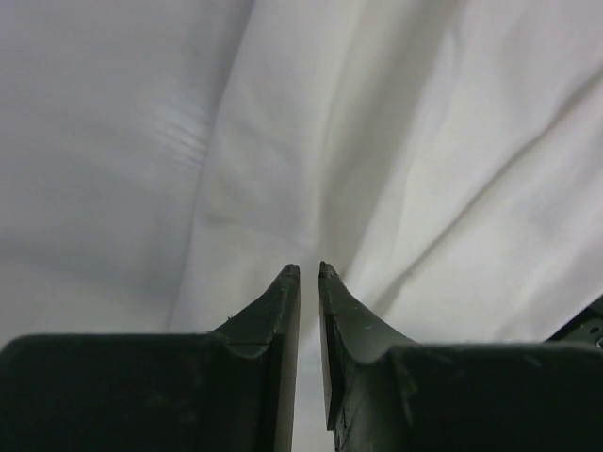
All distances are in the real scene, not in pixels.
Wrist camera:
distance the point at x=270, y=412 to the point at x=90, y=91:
11.9 centimetres.
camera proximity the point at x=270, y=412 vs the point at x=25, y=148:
The point at x=270, y=412.
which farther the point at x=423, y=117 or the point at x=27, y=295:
The point at x=27, y=295.
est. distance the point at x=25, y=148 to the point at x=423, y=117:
14.9 centimetres.
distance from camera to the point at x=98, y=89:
12.3 centimetres.
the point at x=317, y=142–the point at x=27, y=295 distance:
15.4 centimetres.
